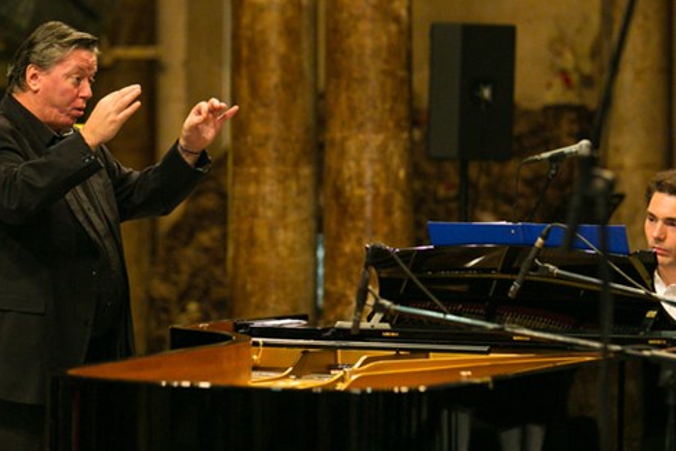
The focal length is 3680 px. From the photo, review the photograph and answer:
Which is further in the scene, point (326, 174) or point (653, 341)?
point (326, 174)

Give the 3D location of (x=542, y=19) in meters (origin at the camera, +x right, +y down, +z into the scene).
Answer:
(1.20, -1.21, 21.62)

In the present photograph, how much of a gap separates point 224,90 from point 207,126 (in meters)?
12.2

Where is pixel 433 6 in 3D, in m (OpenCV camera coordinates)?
(0.56, -1.29, 21.67)

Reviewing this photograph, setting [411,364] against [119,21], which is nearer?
[411,364]

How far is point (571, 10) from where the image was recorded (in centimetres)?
2157

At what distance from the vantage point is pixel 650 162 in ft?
68.7

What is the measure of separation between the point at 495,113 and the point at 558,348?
7624mm

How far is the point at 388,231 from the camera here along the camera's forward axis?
57.6ft

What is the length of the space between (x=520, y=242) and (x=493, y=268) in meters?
0.12

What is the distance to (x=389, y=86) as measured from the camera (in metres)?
17.6

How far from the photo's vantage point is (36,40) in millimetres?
9233

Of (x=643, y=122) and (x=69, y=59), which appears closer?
(x=69, y=59)

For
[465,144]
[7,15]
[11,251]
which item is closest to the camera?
[11,251]

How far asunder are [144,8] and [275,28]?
3.66 m

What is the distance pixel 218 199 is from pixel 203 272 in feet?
1.50

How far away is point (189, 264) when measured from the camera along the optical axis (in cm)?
2175

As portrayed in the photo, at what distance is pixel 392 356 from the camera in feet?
31.6

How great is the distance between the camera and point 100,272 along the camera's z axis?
9.34m

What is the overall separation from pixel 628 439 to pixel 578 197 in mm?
1879

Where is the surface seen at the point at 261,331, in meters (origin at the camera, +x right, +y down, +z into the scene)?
(-0.21, 0.29, 10.05)

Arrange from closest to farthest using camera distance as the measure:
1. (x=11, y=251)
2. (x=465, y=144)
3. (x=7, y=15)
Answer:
(x=11, y=251)
(x=465, y=144)
(x=7, y=15)

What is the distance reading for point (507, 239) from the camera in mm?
9824
